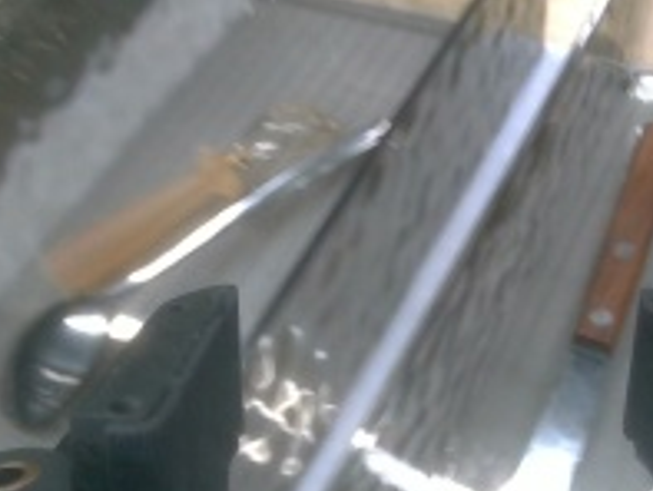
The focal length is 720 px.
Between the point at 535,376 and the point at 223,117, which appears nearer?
the point at 535,376

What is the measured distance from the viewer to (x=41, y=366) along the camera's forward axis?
0.260 meters

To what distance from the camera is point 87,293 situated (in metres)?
0.272

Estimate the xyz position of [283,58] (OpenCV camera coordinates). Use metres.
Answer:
(-0.019, -0.087, 0.343)

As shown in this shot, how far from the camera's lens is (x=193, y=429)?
78 millimetres

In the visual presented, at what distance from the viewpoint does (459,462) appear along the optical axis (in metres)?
0.217

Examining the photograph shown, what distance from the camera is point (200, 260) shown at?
28.2cm

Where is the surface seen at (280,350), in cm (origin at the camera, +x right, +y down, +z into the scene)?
(-1.2, 2.7, 18.2)

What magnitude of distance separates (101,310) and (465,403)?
0.455ft

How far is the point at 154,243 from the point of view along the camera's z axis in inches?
11.04

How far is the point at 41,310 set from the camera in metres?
0.284

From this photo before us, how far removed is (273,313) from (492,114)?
14.4 centimetres

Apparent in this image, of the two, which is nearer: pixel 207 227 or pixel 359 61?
pixel 207 227

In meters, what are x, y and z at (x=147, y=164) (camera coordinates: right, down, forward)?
(-0.077, -0.035, 0.320)

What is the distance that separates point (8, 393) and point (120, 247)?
0.065 metres

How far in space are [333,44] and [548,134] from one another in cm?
16.3

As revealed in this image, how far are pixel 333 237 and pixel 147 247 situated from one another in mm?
114

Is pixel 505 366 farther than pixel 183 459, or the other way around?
pixel 505 366

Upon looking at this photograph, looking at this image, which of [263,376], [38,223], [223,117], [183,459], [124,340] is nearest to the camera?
[183,459]

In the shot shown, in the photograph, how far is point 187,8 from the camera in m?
0.337

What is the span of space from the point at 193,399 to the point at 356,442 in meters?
0.083

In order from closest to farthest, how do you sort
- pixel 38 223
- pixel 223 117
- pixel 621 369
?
pixel 621 369 < pixel 38 223 < pixel 223 117

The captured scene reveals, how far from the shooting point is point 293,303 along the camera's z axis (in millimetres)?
180
